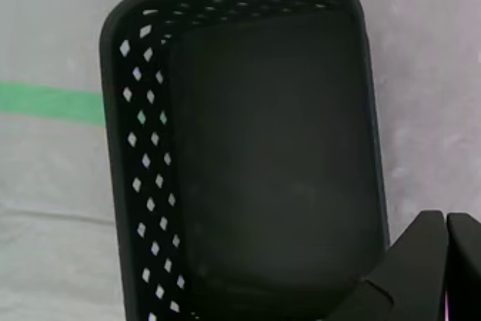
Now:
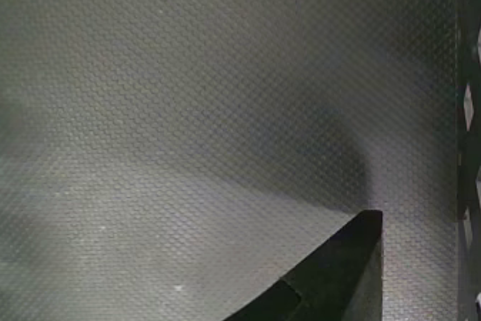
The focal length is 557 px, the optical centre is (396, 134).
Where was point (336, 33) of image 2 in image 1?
[333, 76]
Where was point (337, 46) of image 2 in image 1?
[334, 80]
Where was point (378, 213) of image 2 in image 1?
on the gripper
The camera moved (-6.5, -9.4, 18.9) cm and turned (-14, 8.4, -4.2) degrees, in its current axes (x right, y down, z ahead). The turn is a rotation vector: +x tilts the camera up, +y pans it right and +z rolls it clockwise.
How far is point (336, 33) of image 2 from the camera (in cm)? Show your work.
In image 1: (333, 76)
Lens distortion: small
Without the rotation = (333, 76) rotated by (14, -8.4, 4.2) degrees = (252, -80)
Parallax in y = -80 − 33 = -113 px
Pixels from centre = -80 − 134 = -214 px
Depth = (focal length × move down − pixels from centre × move ahead) ÷ parallax = (557 × (-9.4) − (-214) × 18.9) ÷ (-113) = (-5235.8 − (-4044.6)) ÷ (-113) = -1191.2 ÷ (-113) = 10.5 cm
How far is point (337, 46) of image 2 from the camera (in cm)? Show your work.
In image 1: (334, 80)
Lens distortion: small
Without the rotation = (334, 80) rotated by (14, -8.4, 4.2) degrees = (253, -76)
Parallax in y = -76 − 46 = -122 px
Pixels from centre = -76 − 134 = -210 px
Depth = (focal length × move down − pixels from centre × move ahead) ÷ parallax = (557 × (-9.4) − (-210) × 18.9) ÷ (-122) = (-5235.8 − (-3969)) ÷ (-122) = -1266.8 ÷ (-122) = 10.4 cm
